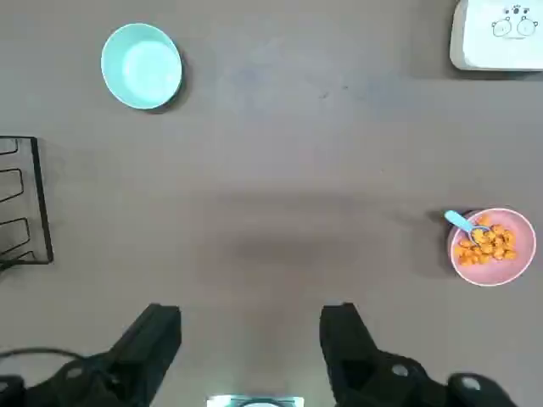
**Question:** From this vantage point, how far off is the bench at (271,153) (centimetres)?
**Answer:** Approximately 55.5 cm.

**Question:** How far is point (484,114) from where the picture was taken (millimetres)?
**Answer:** Approximately 536 mm.

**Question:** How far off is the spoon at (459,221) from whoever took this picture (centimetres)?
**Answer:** Approximately 53.0 cm.

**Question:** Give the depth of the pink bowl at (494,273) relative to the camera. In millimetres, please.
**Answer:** Approximately 559 mm.

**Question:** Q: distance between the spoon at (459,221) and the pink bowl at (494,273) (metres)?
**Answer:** Approximately 0.123 m.

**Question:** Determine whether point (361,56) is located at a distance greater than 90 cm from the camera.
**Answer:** No.

